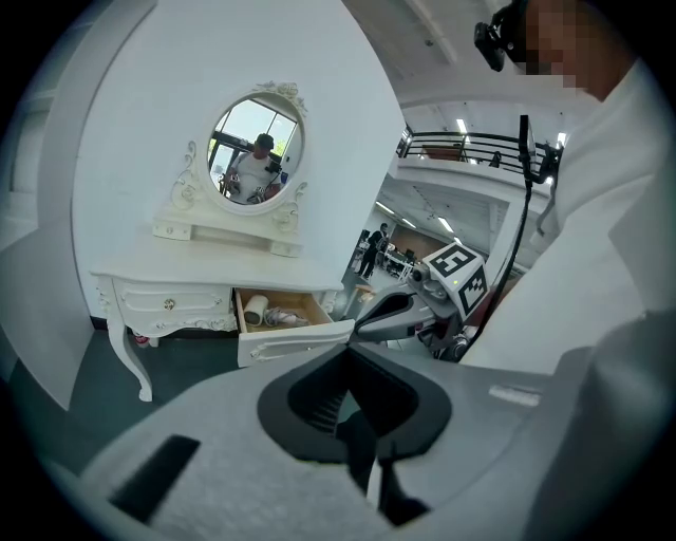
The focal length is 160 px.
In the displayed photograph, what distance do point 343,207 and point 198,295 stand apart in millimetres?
993

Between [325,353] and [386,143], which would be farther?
[386,143]

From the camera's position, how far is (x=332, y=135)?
78.3cm

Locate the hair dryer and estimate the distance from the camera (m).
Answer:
[263,314], 0.512 m

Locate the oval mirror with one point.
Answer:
(257,148)

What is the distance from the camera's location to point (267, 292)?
63.9 cm

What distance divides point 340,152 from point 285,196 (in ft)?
1.482

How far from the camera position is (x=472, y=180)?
2.065 m

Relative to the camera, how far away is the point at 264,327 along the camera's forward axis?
0.525m

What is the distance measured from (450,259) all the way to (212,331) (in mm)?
1367

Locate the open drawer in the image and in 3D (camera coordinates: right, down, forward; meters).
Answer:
[289, 340], at (-0.151, 0.208, 0.428)

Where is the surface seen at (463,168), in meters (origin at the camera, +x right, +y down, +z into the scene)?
(2.102, -1.752, 2.089)

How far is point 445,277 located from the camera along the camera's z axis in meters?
0.182

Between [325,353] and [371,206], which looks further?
[371,206]

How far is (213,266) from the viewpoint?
1.601 ft

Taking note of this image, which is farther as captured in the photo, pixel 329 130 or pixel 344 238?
pixel 344 238

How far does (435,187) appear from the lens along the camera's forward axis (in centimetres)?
277.9

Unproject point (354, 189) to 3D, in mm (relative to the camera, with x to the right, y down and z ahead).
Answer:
(90, -576, 1077)

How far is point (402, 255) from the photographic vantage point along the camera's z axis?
548.1cm

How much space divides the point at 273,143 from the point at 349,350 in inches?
38.87
